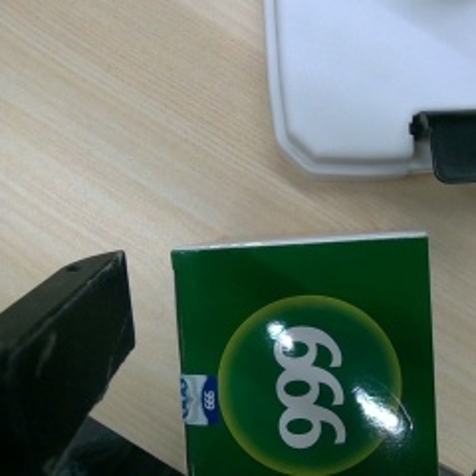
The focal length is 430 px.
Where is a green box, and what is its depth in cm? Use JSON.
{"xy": [306, 326], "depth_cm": 12.3}
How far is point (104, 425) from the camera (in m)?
0.207
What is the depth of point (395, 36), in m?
0.173
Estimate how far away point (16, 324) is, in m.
0.062
